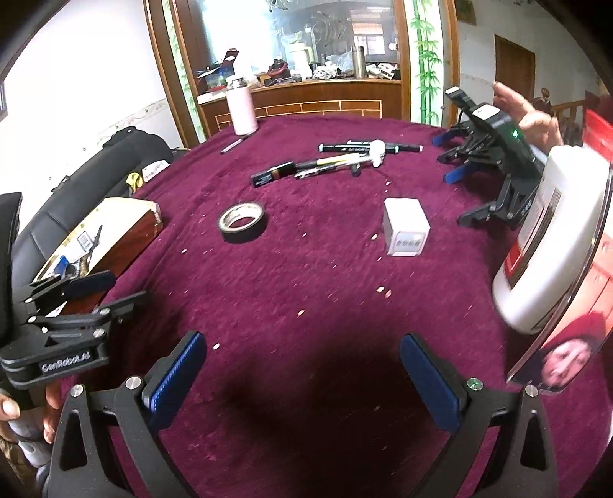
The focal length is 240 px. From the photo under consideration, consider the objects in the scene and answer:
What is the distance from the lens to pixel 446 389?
6.3 centimetres

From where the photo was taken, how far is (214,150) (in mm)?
519

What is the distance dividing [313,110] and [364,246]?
109.1cm

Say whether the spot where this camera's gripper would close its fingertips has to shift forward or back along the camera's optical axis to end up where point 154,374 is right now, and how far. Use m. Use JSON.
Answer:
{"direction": "back", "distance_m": 0.060}

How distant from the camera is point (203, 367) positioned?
0.166 meters

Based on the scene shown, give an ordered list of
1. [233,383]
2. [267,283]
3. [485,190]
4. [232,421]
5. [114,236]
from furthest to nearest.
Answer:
[114,236]
[485,190]
[267,283]
[233,383]
[232,421]

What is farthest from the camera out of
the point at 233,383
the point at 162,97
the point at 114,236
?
the point at 162,97

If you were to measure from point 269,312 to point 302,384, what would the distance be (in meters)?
0.069

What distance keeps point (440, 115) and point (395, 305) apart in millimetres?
1341

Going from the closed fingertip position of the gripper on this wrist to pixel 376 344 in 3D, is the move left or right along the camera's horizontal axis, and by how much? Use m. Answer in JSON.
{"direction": "right", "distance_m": 0.054}

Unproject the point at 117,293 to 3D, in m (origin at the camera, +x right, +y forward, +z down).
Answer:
(-0.238, 0.231, 0.037)

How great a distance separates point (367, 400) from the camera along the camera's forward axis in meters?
0.136

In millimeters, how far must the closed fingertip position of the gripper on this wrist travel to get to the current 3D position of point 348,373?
56

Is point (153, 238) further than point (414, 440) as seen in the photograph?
Yes

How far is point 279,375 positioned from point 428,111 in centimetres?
141.3

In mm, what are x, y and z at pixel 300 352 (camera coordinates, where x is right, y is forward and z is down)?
(-2, 168, 66)

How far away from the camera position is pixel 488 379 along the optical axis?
0.399ft

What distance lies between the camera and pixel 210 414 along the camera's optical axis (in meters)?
0.139

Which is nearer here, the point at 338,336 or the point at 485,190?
the point at 338,336

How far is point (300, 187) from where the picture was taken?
325mm

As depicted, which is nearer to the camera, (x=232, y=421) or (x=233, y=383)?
(x=232, y=421)

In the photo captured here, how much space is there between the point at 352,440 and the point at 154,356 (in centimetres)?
18.1

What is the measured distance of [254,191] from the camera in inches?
13.26

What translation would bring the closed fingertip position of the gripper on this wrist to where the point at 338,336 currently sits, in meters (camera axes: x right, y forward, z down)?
(0.026, 0.044, 0.019)

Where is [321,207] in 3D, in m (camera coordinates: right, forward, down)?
(0.023, 0.285, -0.071)

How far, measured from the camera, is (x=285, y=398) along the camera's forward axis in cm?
14.5
